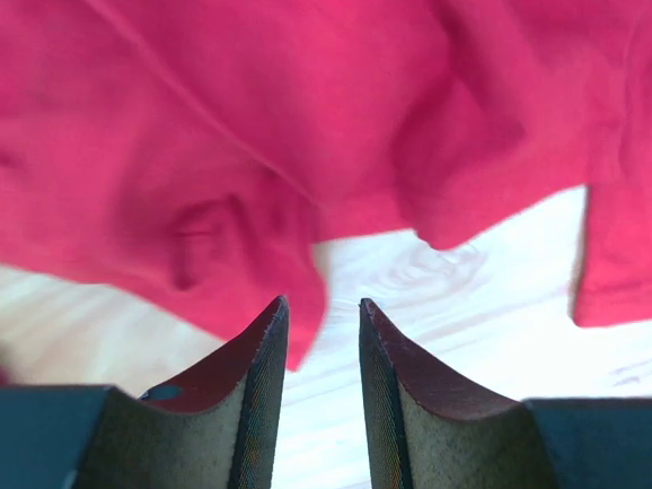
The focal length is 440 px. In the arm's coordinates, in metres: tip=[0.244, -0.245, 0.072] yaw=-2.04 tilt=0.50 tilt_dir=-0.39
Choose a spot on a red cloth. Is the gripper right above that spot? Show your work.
Red cloth: pixel (166, 134)
Where the gripper would land: (329, 248)
Gap right in the picture ≈ -0.049 m
Gap up in the picture ≈ 0.057 m
Picture right, in the arm's axes = (cos(yaw), sin(yaw)) = (cos(-2.04), sin(-2.04)) = (-0.452, -0.892)
Picture up, in the arm's axes = (-sin(yaw), cos(yaw)) = (0.892, -0.452)
Move = gap right × picture right + gap up × picture up = -0.049 × (-0.452, -0.892) + 0.057 × (0.892, -0.452) = (0.073, 0.018) m
Goal = tip + move = (0.244, -0.245) + (0.073, 0.018) = (0.317, -0.227) m
Distance to move = √(0.073² + 0.018²) = 0.075 m
Lined up (within 0.02 m)? 0.075 ≥ 0.02, so no
